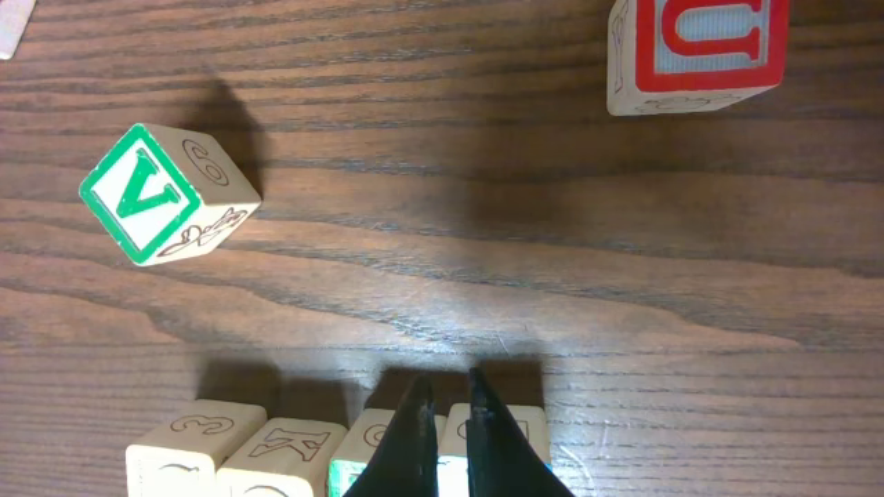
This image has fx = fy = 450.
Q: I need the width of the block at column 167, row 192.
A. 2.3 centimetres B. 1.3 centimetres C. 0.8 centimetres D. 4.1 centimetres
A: D
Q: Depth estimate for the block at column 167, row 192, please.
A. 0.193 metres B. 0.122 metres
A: B
